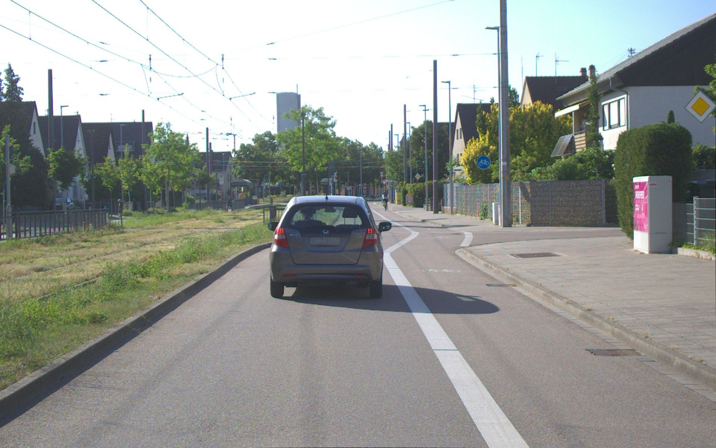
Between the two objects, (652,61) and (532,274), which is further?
(652,61)

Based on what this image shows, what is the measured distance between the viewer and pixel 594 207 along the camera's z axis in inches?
2017

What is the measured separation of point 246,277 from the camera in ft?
78.6

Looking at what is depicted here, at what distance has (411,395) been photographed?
10153 mm

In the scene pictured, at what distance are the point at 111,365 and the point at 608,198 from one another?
1618 inches

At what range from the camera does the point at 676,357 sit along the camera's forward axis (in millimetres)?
11810

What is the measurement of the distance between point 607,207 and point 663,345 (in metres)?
38.9

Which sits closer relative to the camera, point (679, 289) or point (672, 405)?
point (672, 405)

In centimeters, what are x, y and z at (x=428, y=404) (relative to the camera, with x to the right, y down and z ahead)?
(56, 142, 989)

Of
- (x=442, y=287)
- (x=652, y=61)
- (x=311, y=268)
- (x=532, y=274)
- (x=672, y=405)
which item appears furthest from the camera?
(x=652, y=61)

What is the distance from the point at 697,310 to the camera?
15697mm

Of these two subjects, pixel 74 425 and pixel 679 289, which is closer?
pixel 74 425

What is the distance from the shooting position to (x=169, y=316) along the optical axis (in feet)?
52.5

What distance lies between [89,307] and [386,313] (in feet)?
14.3

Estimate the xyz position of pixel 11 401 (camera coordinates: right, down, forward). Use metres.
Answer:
(-2.49, 1.31, 9.25)

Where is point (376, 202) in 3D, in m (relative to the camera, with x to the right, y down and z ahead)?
(0.30, -0.26, 18.88)

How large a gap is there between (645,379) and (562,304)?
7.14 meters

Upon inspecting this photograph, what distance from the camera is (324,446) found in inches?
321

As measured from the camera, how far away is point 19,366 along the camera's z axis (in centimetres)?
1108

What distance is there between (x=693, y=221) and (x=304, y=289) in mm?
11790

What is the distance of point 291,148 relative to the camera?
6684 centimetres

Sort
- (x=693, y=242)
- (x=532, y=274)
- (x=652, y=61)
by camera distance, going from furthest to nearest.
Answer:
(x=652, y=61) → (x=693, y=242) → (x=532, y=274)

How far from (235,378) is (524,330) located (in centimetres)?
493
